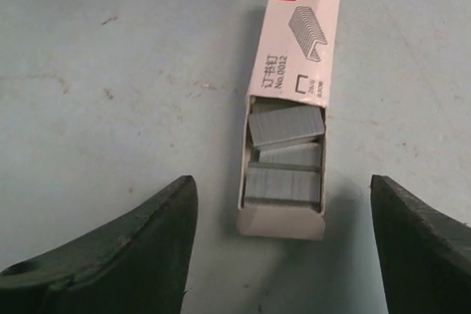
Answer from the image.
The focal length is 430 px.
Operator: How far must the end effector move forward until its tips are level with the small white staple box seen at column 284, row 137?
Robot: 0.5 inches.
